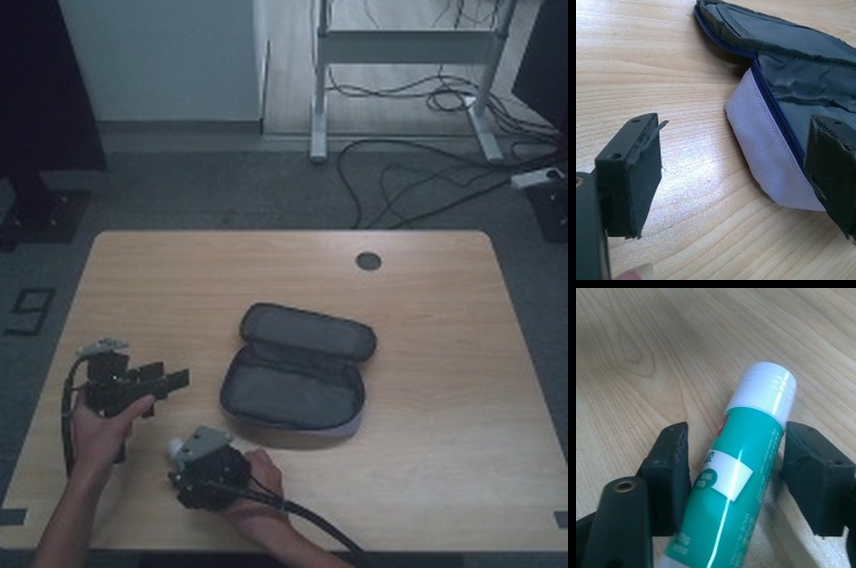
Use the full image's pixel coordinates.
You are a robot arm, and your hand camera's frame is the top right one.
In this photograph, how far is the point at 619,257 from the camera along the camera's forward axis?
12.9 centimetres

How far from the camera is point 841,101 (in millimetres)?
286

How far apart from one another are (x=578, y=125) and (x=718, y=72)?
12.6cm

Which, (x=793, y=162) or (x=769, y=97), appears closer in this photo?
(x=793, y=162)

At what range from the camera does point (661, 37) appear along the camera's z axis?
0.223 m

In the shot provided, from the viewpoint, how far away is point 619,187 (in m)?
0.076

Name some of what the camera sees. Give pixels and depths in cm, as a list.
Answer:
- open pouch (826, 93): 27.4 cm

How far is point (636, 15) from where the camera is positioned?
0.224m

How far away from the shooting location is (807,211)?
19.8cm

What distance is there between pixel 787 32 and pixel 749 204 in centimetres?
18.7

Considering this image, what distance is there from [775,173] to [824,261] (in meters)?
0.073

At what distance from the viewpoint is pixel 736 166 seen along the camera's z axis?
0.621ft

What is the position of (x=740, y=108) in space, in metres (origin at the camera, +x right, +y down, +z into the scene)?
(0.018, -0.023, 0.194)

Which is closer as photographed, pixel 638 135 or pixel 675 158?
pixel 638 135

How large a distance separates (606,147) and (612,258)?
0.073m

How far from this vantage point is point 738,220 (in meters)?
0.169

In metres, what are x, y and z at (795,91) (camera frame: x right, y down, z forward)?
(0.075, -0.046, 0.253)

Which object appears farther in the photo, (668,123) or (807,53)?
(807,53)
